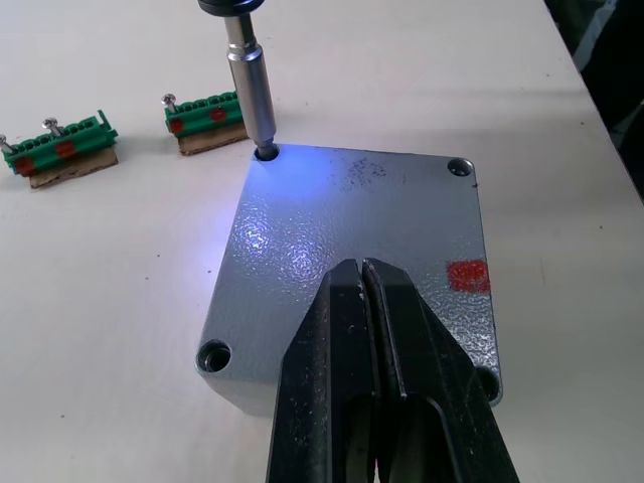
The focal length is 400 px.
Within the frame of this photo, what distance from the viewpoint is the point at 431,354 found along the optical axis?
0.213ft

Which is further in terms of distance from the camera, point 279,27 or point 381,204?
point 279,27

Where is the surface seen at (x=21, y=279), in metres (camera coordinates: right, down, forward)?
(-0.128, 0.017, 0.167)

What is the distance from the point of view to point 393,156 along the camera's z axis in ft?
0.433

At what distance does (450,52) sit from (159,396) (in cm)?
24.5

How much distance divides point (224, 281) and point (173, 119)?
0.122m

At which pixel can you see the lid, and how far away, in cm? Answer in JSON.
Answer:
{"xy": [352, 252], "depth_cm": 10.8}

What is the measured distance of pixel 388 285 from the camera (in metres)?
0.087

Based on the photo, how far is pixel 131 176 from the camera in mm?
196

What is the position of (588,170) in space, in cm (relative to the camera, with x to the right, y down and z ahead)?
(13.5, -3.5, 19.9)

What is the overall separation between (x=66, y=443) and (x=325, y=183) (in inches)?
4.96

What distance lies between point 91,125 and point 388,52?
0.572 feet

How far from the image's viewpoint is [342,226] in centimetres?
11.3

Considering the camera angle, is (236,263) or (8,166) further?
(8,166)

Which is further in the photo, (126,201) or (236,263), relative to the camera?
(126,201)

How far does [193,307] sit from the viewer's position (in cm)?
16.1

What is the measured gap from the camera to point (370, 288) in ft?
0.306

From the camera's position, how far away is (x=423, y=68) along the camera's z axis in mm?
237
